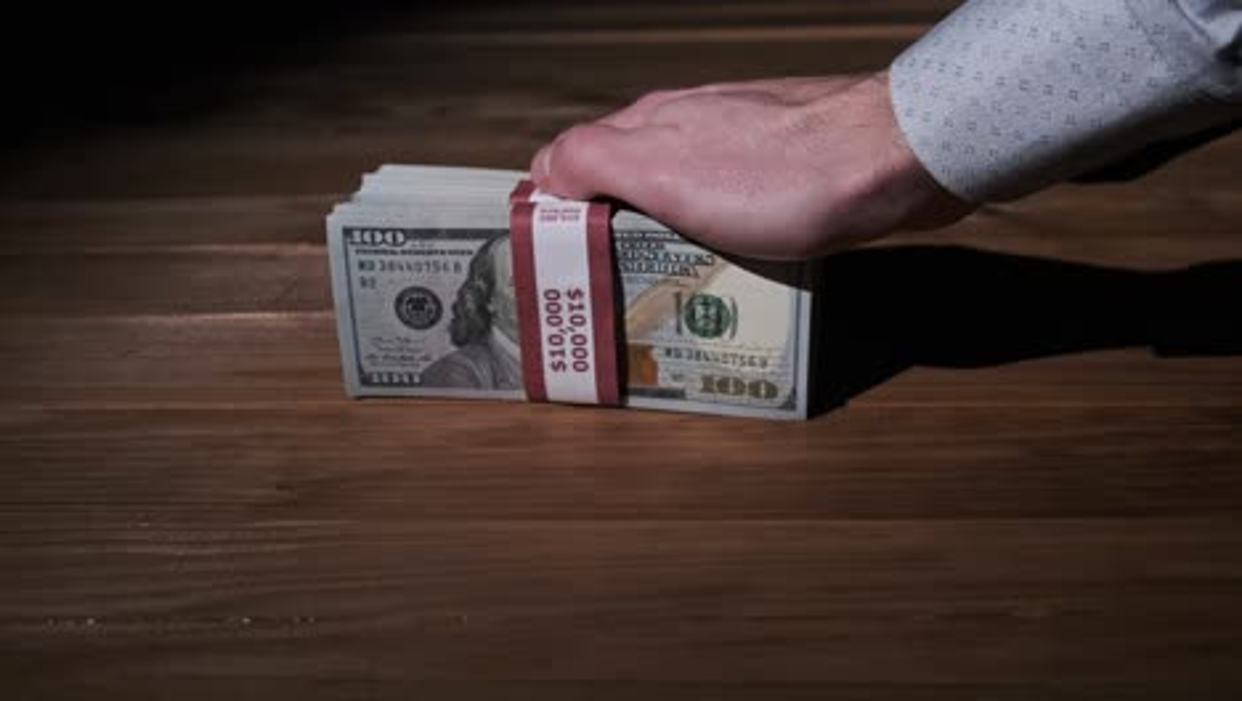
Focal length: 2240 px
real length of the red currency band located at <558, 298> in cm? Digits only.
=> 6.4
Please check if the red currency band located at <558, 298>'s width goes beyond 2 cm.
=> Yes
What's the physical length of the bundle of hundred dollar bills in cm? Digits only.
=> 15.6
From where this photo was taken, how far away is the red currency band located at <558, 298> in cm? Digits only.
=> 71.5
